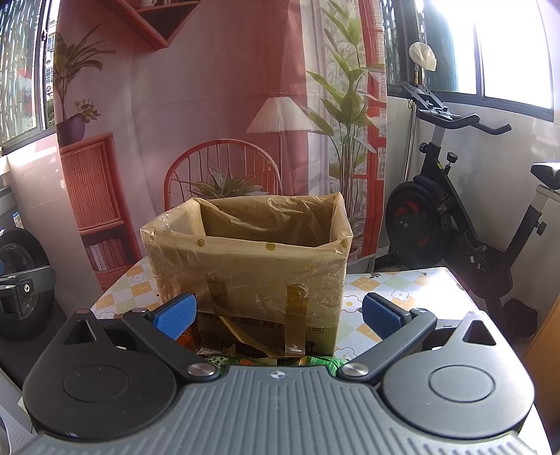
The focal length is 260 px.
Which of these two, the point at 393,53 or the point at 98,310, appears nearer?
the point at 98,310

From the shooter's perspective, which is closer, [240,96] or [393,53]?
[240,96]

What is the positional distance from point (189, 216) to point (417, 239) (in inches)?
48.57

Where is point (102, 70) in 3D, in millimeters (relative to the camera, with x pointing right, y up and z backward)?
(-552, 502, -563)

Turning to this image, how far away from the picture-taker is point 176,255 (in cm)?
35.9

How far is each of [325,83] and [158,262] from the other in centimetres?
85.0

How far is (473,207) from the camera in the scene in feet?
3.71

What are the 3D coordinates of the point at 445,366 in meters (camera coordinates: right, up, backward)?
(0.044, -0.035, -0.051)

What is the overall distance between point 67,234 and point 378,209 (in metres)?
1.52

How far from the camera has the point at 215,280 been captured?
0.36 metres

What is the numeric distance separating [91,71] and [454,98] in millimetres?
1824

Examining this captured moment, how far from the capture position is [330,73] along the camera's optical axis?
847 millimetres

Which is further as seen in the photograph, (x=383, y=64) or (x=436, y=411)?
(x=383, y=64)

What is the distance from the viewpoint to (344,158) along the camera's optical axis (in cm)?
101.3

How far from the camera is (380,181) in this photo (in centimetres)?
112.4

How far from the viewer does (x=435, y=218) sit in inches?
45.08

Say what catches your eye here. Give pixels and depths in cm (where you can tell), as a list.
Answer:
- green snack packet (315, 361)
- yellow dotted plastic bag (249, 259): 33.0 cm
- orange packet (184, 338)
- exercise bike (466, 210)

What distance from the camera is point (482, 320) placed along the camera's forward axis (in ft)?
0.22
